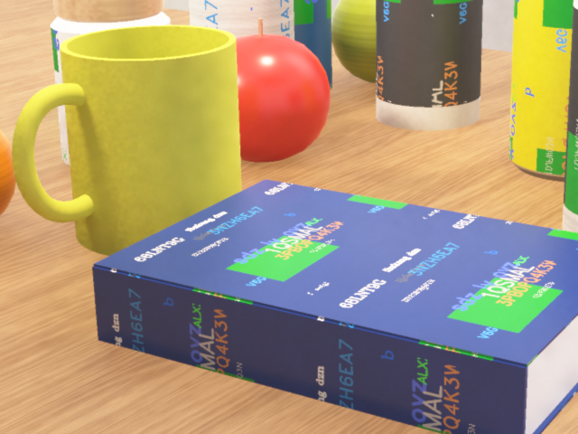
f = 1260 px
Depth of the mug located at (138, 131) from the viewer? Give it in cm. Answer in JSON. -> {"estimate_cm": 57.1}
Estimate the camera's range to the spot at (41, 33). Give it in cm. Answer in JSON. -> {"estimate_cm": 112.6}
Find the distance between the spot at (554, 62) and the camera. Give it in cm. Answer in JSON. -> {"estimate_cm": 66.4}
For the spot at (253, 327) and the spot at (278, 133), which is farther from the camera? Answer in JSON. -> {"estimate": "spot at (278, 133)"}
Guess how far the spot at (444, 255) is from the lens. Give it in cm. Answer in JSON. -> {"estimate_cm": 49.7}
